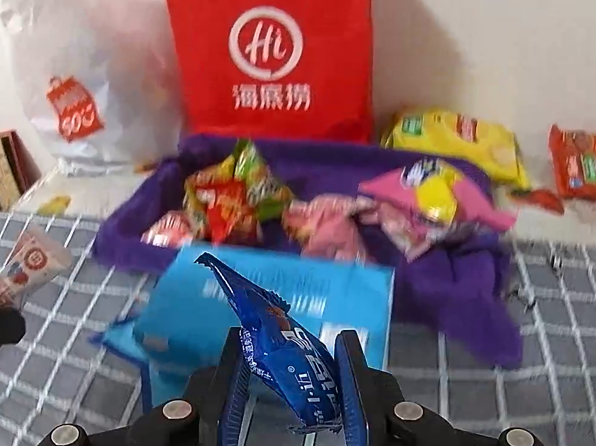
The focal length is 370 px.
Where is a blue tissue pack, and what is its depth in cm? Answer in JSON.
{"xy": [180, 334], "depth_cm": 21.3}
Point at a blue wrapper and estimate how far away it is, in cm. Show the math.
Position in the image: (280, 350)
Endpoints: (245, 360), (296, 322)
Span in pixels = √((296 − 245)² + (360 − 322)²) = 64 px
True span ≈ 1.9 cm
Distance from the camera = focal length × true span / span in pixels = 370 × 1.9 / 64 = 11.0 cm
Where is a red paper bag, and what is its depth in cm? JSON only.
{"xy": [273, 26], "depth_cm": 35.2}
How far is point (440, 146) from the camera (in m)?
0.40
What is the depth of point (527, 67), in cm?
39.0
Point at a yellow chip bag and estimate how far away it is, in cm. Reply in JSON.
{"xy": [442, 132], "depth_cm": 41.4}
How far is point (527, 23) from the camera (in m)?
0.35
